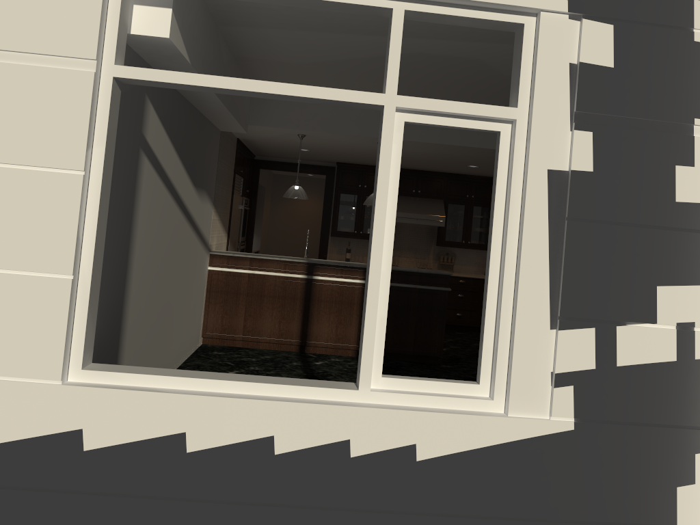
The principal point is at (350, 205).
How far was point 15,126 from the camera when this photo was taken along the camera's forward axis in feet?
10.1

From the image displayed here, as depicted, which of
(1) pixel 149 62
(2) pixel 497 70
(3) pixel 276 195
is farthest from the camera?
(3) pixel 276 195

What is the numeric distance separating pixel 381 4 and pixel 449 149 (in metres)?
4.34

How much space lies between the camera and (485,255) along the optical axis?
10.5 m

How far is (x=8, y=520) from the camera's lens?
3.01 meters

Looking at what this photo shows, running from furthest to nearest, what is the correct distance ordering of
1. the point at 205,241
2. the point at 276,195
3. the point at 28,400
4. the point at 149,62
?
the point at 276,195, the point at 205,241, the point at 149,62, the point at 28,400

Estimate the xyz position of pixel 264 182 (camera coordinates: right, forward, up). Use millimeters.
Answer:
(-1697, 12037, 451)

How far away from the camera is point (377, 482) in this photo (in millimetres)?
3131

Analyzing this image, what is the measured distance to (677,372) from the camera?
3.29 m

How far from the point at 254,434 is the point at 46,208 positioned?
157 cm

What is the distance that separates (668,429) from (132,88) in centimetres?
370

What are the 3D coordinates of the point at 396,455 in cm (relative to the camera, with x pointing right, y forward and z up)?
(24, 314, -130)

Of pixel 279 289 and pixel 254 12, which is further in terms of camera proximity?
pixel 279 289

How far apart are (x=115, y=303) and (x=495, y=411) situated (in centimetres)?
242

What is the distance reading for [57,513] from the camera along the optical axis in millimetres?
3025

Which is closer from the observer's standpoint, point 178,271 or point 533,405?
point 533,405

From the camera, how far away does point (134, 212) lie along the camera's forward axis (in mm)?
4075

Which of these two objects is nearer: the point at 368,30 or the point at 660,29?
the point at 660,29

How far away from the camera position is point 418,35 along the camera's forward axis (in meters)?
4.54

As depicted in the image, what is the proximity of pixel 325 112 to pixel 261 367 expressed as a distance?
9.66ft

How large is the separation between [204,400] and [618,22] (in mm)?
2994

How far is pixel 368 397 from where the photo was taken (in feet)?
10.6

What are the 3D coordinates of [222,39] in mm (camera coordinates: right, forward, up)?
(-1056, 5000, 1377)
